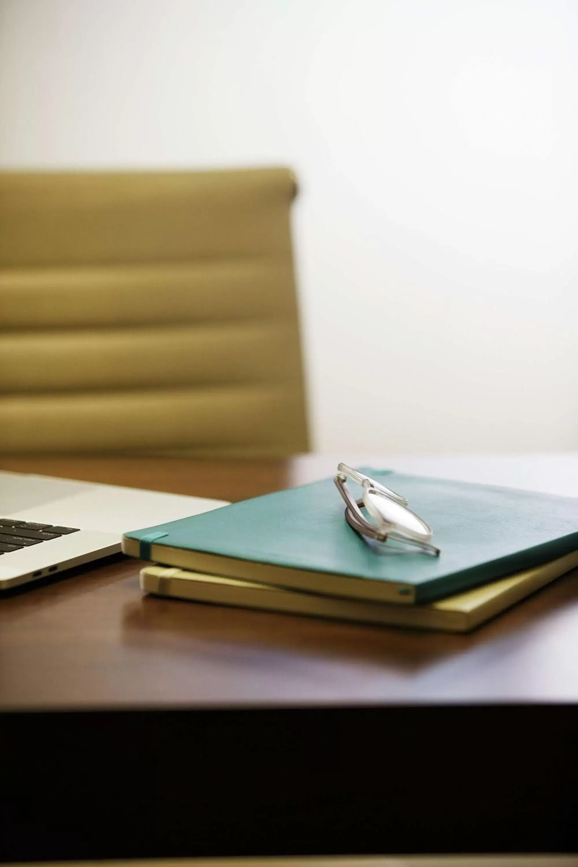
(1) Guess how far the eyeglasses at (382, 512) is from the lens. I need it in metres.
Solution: 1.092 metres
